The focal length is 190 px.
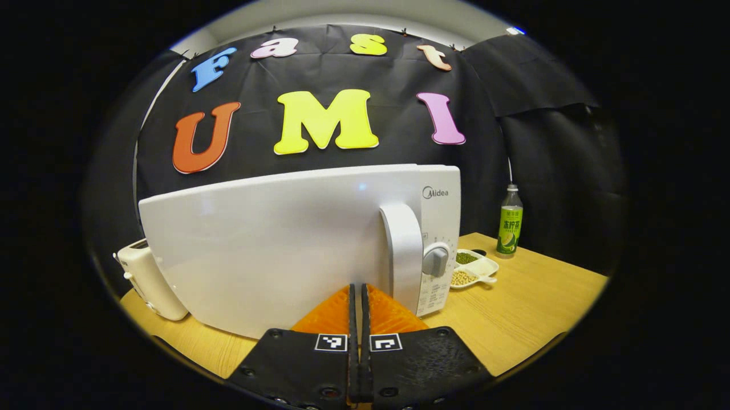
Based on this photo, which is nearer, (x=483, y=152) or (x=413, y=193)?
(x=413, y=193)

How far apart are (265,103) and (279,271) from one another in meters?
0.647

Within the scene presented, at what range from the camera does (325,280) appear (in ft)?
0.462

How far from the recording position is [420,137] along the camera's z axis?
590 mm

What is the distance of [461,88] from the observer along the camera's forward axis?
586 millimetres

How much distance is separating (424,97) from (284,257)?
2.552 feet

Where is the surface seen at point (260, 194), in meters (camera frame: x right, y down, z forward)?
(-0.075, -0.011, 0.120)

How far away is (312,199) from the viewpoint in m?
0.129

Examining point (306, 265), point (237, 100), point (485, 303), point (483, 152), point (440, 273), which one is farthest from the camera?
point (483, 152)

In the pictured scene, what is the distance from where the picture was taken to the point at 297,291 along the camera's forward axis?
13.8 cm

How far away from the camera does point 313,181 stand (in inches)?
5.02

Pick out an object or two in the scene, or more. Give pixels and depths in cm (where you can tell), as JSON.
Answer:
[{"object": "wooden table", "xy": [524, 318]}, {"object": "white divided dish", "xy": [475, 269], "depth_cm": 30.8}, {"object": "door handle", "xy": [403, 250], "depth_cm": 12.0}, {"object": "grey round knob", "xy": [436, 259], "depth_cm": 17.3}, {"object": "plastic bottle", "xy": [510, 224], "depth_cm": 31.7}, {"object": "cream toaster", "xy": [150, 278]}]

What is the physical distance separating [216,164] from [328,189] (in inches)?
22.76

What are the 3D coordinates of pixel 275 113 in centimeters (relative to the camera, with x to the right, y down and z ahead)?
(-29.3, -36.4, 49.1)

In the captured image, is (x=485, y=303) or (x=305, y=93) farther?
(x=305, y=93)

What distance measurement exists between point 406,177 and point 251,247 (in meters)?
0.143

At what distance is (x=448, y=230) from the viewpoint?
0.175m

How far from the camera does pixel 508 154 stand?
2.073ft
